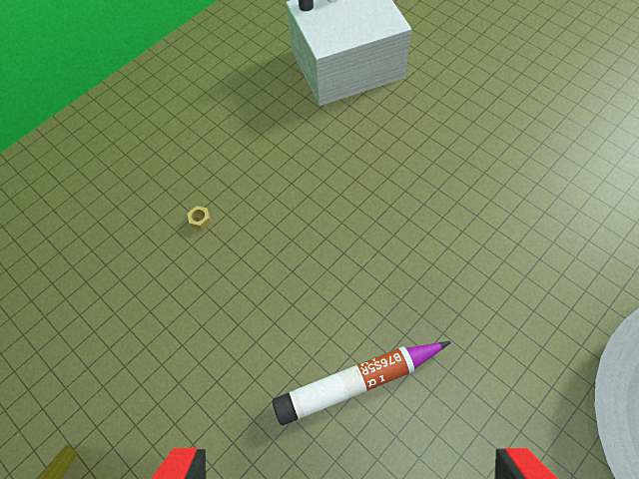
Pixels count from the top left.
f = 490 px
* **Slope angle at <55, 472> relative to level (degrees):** 90 degrees
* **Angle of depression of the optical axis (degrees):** 63 degrees
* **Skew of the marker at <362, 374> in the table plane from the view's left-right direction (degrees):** 21 degrees
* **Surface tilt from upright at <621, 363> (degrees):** 62 degrees
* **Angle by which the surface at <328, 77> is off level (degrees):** 90 degrees
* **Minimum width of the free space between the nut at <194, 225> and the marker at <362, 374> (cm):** 12 cm
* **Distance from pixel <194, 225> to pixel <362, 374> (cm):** 14 cm
